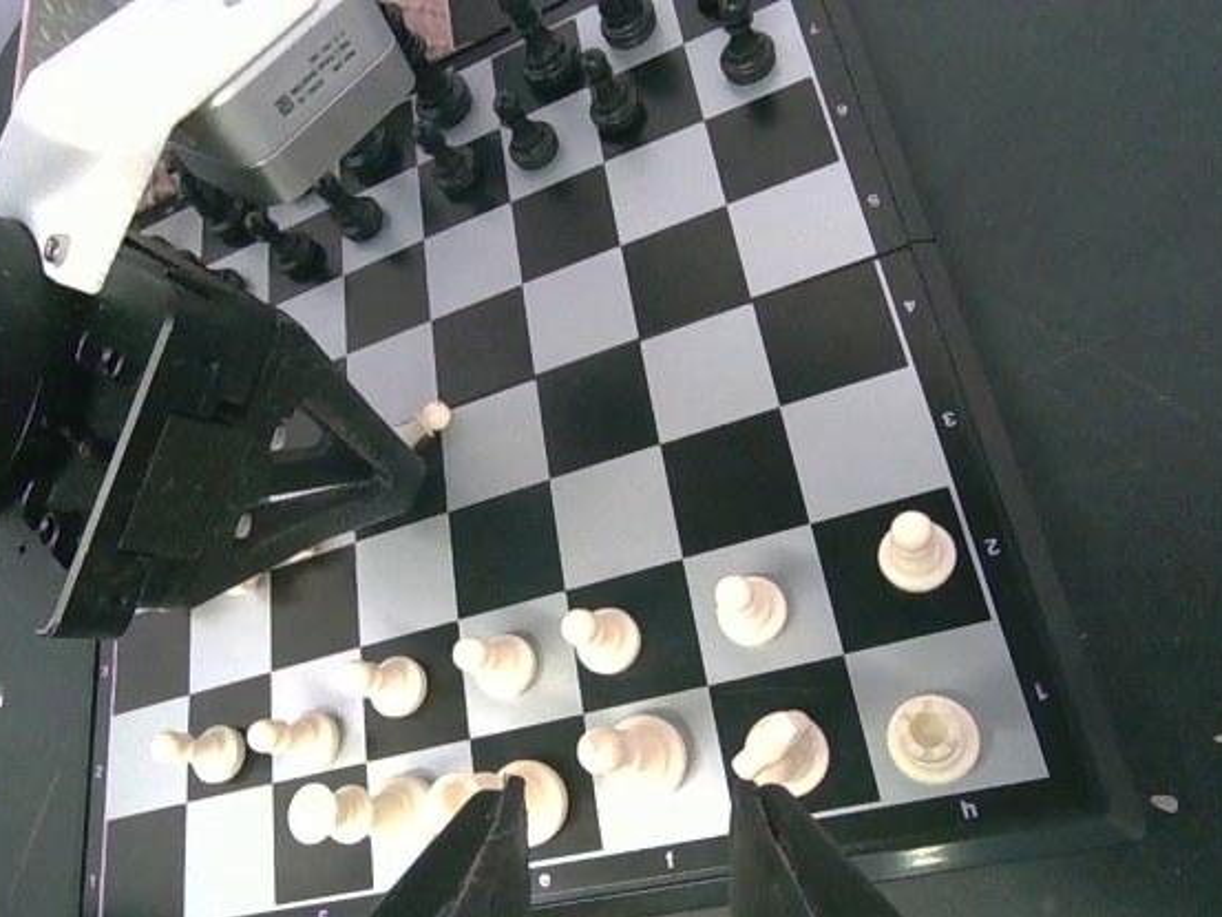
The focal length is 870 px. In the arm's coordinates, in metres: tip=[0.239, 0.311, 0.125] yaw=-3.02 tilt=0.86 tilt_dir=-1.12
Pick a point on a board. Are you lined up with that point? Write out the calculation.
Board: pixel (688, 332)
Going straight down, the gripper lands at: (792, 837)
Offset right in the picture ≈ -0.018 m
Offset up in the picture ≈ 0.127 m
Picture right, in the arm's axes = (cos(yaw), sin(yaw)) = (cos(-3.02), sin(-3.02)) = (-0.993, -0.121)
Picture up, in the arm's axes = (-sin(yaw), cos(yaw)) = (0.121, -0.993)
Move = offset right * picture right + offset up * picture up = -0.018 * (-0.993, -0.121) + 0.127 * (0.121, -0.993) = (0.033, -0.124) m
New position = tip + move = (0.239, 0.311) + (0.033, -0.124) = (0.272, 0.187) m
Distance to move = sqrt(0.033^2 + (-0.124)^2) = 0.128 m
Lined up (within 0.02 m)? 0.128 >= 0.02, so no
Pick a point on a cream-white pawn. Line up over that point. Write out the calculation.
Cream-white pawn: pixel (785, 745)
Going straight down, the gripper lands at: (792, 837)
Offset right in the picture ≈ 0.002 m
Offset up in the picture ≈ 0.018 m
Picture right, in the arm's axes = (cos(yaw), sin(yaw)) = (cos(-3.02), sin(-3.02)) = (-0.993, -0.121)
Picture up, in the arm's axes = (-sin(yaw), cos(yaw)) = (0.121, -0.993)
Move = offset right * picture right + offset up * picture up = 0.002 * (-0.993, -0.121) + 0.018 * (0.121, -0.993) = (0.000, -0.018) m
New position = tip + move = (0.239, 0.311) + (0.000, -0.018) = (0.239, 0.293) m
Distance to move = sqrt(0.000^2 + (-0.018)^2) = 0.018 m
Already lined up (within 0.02 m)? 0.018 < 0.02, so yes
